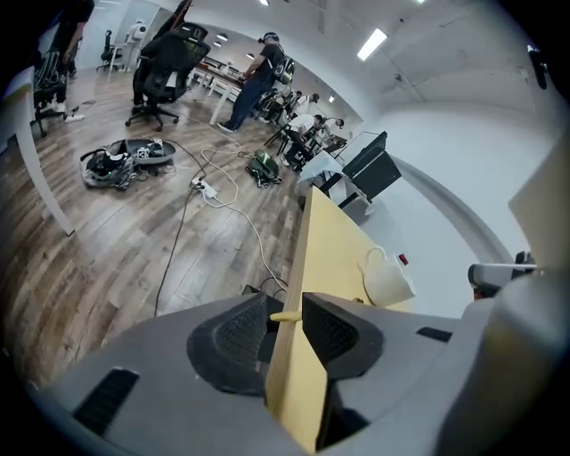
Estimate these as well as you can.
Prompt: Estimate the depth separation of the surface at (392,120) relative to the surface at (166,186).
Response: I'd say 1.28m.

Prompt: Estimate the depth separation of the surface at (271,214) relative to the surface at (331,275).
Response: I'd say 1.18m.

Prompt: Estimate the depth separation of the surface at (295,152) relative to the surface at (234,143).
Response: I'd say 0.68m.

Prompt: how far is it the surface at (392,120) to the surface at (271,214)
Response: They're about 3.50m apart.

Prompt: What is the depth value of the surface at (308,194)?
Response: About 0.44m.

